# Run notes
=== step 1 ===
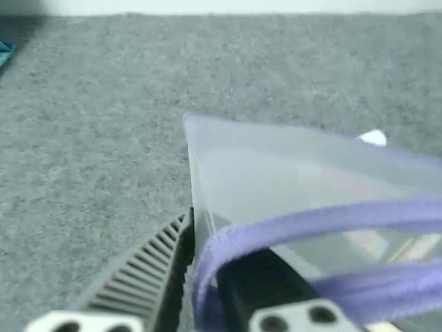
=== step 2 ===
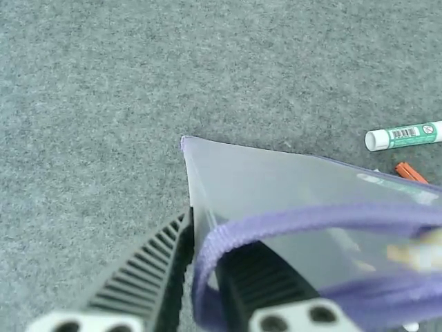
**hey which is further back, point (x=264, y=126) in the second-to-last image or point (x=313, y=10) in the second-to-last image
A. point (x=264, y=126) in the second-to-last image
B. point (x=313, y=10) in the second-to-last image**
B. point (x=313, y=10) in the second-to-last image

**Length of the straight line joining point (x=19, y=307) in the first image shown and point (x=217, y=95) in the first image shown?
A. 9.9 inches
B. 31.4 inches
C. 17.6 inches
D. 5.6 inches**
A. 9.9 inches

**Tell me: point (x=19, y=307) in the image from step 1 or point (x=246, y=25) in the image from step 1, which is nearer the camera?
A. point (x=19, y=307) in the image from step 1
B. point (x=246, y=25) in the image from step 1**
A. point (x=19, y=307) in the image from step 1

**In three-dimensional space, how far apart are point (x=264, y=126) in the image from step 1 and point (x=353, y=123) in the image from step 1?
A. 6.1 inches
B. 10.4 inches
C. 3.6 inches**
C. 3.6 inches

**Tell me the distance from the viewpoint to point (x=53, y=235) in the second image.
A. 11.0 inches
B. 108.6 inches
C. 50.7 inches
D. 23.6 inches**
A. 11.0 inches

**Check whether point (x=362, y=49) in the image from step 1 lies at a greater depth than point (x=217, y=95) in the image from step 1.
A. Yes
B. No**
A. Yes

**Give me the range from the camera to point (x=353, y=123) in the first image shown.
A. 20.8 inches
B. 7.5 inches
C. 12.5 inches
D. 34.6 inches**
C. 12.5 inches

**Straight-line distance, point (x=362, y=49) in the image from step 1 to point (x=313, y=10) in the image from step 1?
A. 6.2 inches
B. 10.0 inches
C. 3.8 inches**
C. 3.8 inches

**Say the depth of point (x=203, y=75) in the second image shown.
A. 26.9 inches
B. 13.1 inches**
B. 13.1 inches

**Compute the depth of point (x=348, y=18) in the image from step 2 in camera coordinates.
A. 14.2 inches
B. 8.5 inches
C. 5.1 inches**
A. 14.2 inches

